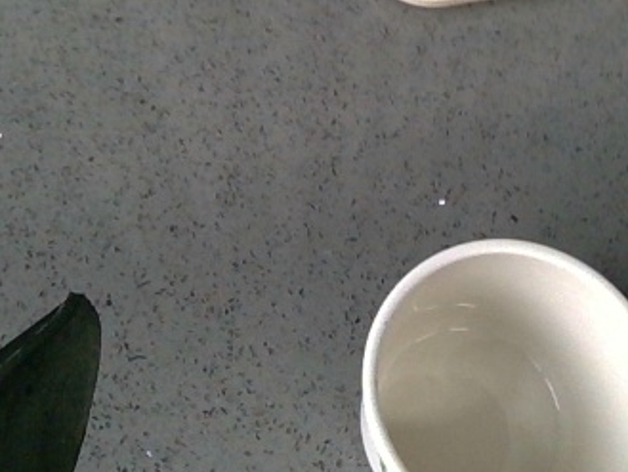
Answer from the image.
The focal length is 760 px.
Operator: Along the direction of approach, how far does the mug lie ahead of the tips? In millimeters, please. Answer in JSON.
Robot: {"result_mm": 132}
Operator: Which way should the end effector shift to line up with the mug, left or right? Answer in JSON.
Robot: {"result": "right"}
